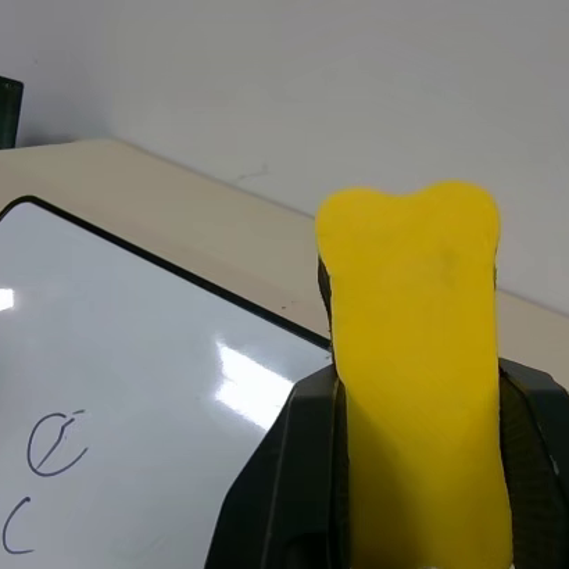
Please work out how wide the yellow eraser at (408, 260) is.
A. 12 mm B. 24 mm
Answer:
B
